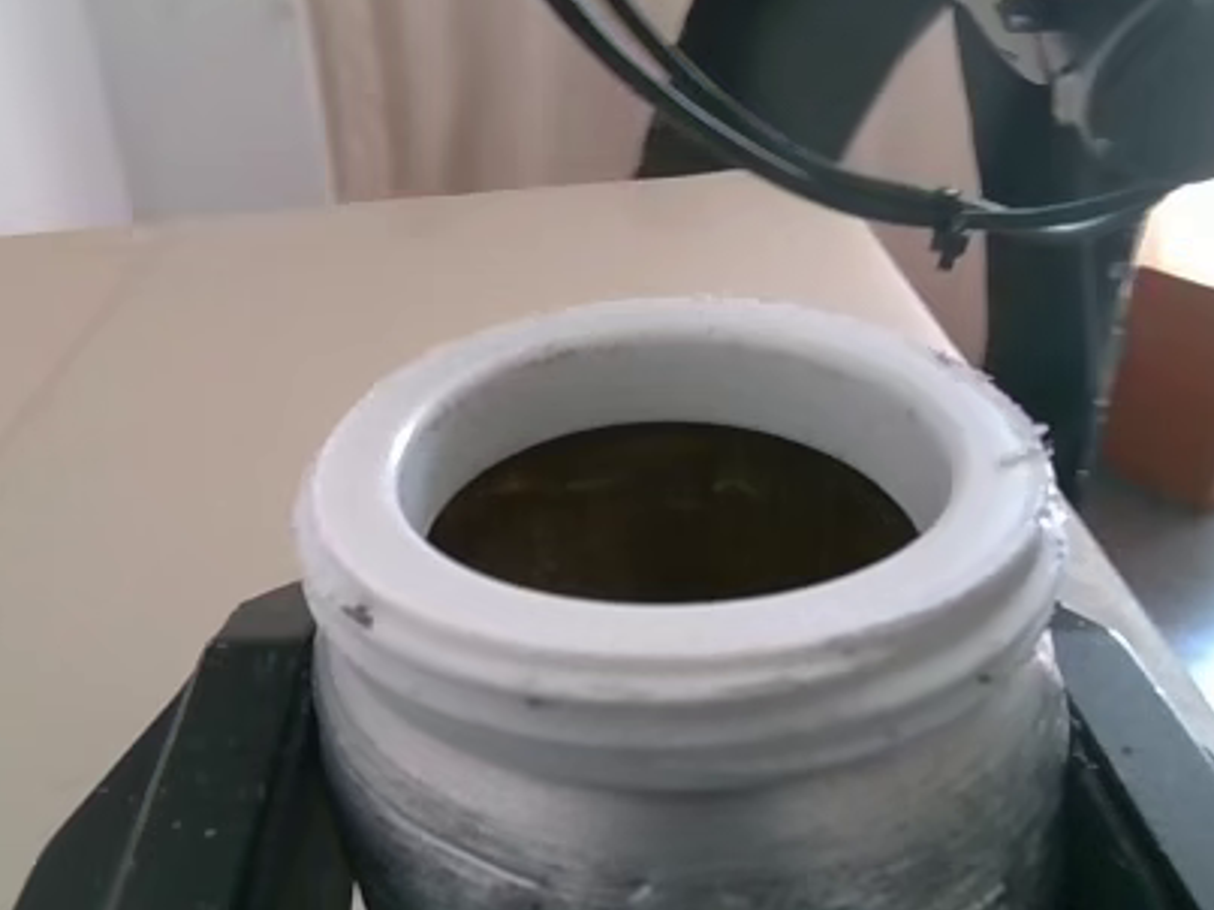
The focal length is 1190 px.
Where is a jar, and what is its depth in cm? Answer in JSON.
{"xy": [555, 715], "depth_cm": 5.6}
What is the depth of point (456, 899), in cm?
6.5
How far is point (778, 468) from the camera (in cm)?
7.9
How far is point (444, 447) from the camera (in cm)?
7.5
